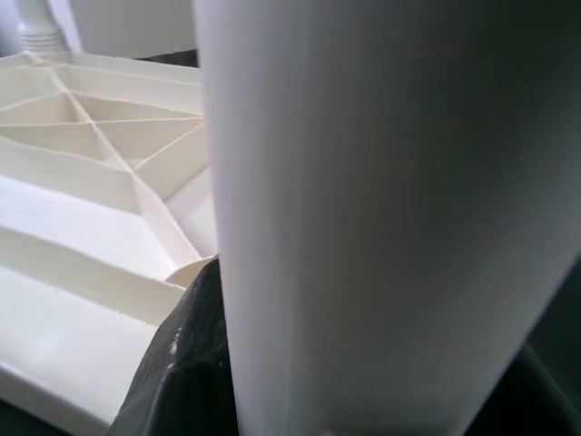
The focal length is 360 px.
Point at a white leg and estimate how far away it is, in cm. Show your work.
Position in the image: (39, 32)
Opposite edges: (18, 27), (56, 24)
Apparent size = √((56 - 18)² + (27 - 24)²) = 38 px
Physical size ≈ 3.7 cm
Distance = focal length · physical size / apparent size = 360 · 3.7 / 38 = 35.1 cm
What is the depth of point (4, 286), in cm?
19.7
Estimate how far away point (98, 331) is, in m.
0.178
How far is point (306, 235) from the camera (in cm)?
4.8
